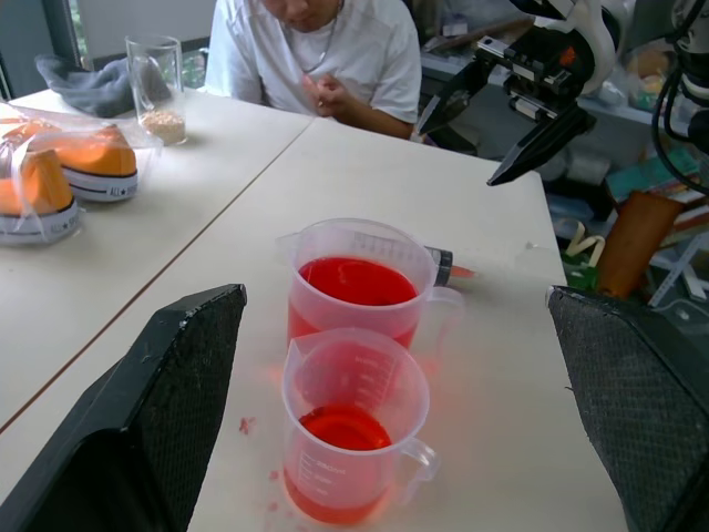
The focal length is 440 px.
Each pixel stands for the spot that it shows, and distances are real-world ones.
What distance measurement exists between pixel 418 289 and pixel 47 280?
0.301 m

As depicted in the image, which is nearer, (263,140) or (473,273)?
(473,273)

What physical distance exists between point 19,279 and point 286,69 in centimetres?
76.9

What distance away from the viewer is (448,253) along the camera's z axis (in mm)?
420

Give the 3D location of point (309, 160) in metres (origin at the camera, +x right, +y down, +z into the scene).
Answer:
(-0.065, -0.152, 0.611)

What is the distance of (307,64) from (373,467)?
36.58 inches

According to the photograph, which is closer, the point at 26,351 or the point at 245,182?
the point at 26,351

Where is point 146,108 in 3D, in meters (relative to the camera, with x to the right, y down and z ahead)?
(-0.264, -0.203, 0.545)

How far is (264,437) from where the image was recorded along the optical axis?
28.1cm

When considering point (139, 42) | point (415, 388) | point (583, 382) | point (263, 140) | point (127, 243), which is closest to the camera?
point (583, 382)

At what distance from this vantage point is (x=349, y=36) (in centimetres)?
91.6

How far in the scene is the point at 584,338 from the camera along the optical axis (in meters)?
0.084

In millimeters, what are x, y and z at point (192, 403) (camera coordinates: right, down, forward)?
(-27, 22, 72)

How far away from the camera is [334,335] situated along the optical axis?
24.9 cm

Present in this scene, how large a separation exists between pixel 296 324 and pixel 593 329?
0.211 meters

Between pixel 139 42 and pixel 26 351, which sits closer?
pixel 26 351

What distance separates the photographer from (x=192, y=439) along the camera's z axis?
0.231 ft

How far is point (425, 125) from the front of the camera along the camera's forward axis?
324 mm

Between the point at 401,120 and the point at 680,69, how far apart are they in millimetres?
723

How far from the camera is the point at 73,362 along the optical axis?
0.974ft

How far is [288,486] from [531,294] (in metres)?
0.309

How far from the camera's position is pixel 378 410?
0.273 meters

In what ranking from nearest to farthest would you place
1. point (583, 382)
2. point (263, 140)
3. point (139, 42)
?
point (583, 382) < point (139, 42) < point (263, 140)
